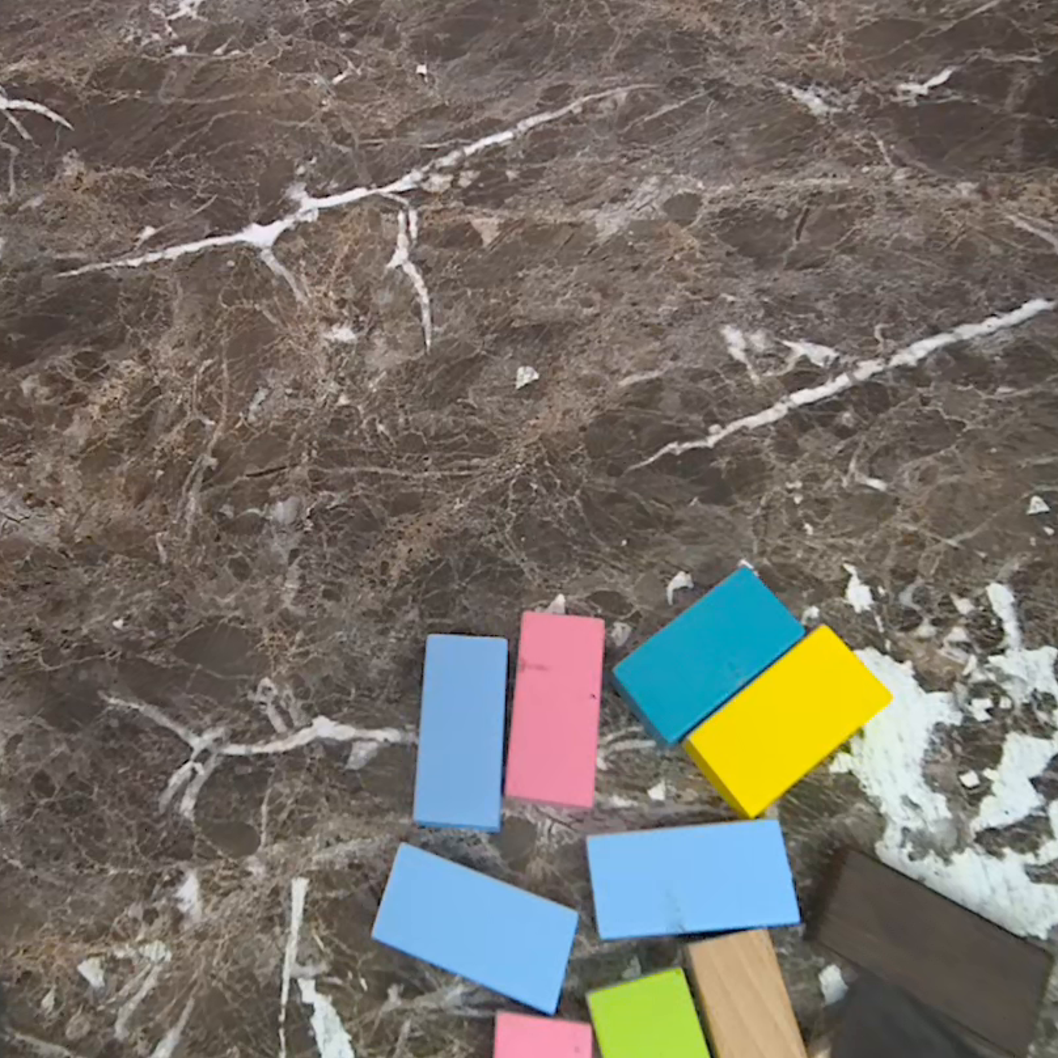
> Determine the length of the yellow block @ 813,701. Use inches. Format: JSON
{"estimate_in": 2.4}
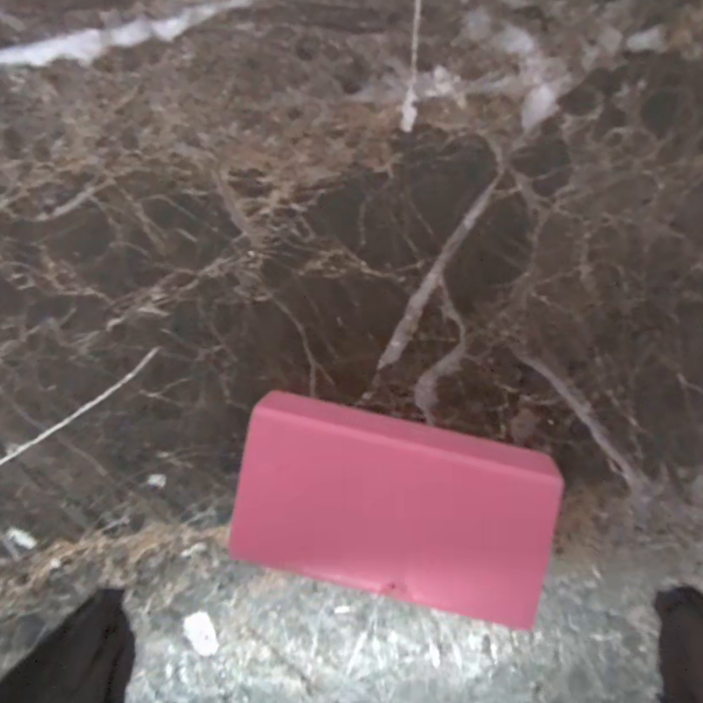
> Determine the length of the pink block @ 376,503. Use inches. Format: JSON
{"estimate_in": 2.4}
